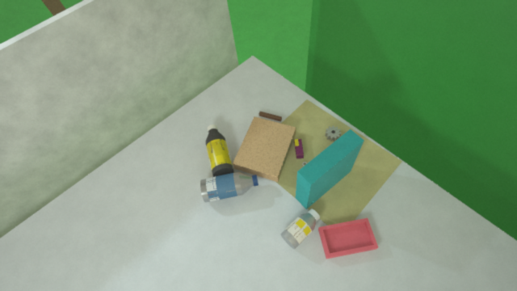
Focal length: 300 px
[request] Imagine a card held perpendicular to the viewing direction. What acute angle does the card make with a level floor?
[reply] 31 deg
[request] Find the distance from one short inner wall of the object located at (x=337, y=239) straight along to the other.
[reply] 0.107 m
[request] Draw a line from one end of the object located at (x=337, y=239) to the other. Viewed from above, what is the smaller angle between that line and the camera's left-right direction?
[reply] 10 deg
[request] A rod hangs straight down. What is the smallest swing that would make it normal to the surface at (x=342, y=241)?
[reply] 0 deg
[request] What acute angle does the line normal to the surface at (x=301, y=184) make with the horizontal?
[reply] 0 deg
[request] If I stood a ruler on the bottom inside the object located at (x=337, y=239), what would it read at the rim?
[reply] 0.013 m
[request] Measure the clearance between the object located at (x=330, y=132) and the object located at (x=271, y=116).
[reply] 0.140 m
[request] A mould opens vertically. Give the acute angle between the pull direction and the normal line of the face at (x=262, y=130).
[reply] 0 deg
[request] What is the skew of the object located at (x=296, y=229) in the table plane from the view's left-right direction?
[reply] 43 deg
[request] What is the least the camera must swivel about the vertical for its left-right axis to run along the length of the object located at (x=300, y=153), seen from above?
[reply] 87 deg
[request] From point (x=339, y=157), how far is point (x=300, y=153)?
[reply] 0.189 m
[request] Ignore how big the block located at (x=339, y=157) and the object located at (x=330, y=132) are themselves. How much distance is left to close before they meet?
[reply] 0.065 m
